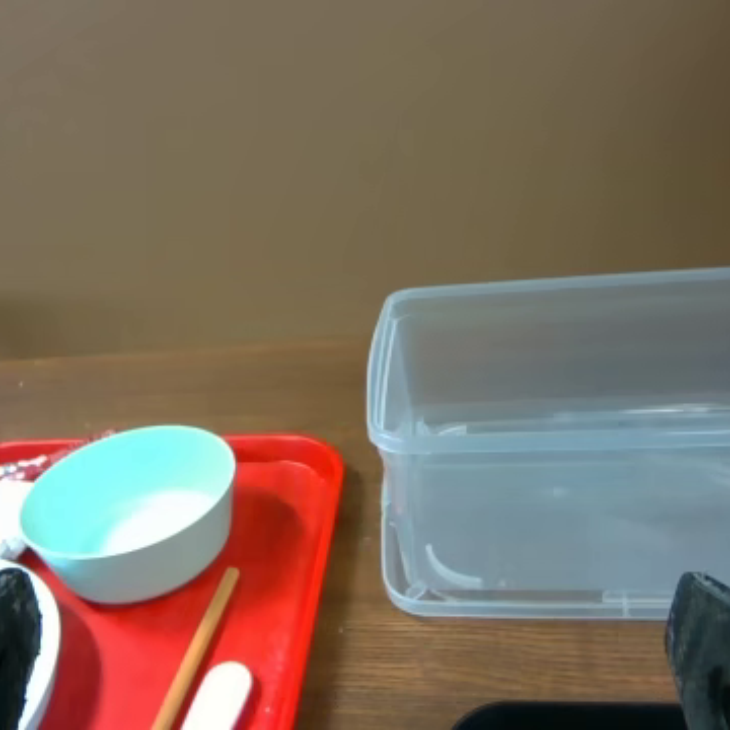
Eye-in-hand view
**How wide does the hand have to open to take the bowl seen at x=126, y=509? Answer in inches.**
Maybe 4.2 in.

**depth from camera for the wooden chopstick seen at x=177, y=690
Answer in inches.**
I'd estimate 11.4 in.

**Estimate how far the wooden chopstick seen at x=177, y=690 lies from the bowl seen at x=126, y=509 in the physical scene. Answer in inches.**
~5.5 in

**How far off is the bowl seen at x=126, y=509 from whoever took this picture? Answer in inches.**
Estimated at 15.9 in.

